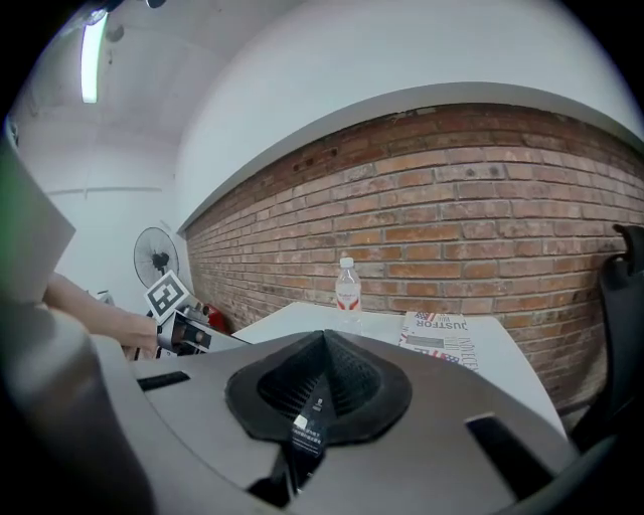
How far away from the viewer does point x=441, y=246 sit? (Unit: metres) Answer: 0.40 m
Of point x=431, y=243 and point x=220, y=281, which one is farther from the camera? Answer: point x=220, y=281
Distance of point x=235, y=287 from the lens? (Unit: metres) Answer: 1.06 m
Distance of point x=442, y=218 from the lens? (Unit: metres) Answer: 0.39 m
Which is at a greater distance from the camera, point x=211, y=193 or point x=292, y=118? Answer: point x=211, y=193
